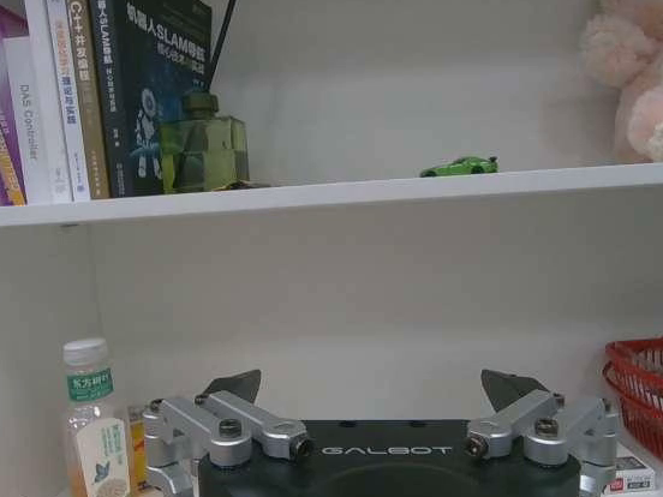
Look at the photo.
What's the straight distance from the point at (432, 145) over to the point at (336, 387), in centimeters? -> 36.9
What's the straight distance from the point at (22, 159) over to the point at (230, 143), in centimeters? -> 21.1
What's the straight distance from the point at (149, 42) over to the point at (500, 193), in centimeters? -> 40.9
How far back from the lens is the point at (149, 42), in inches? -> 21.0
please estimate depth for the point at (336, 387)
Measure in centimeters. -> 68.2
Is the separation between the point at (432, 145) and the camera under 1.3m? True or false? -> true
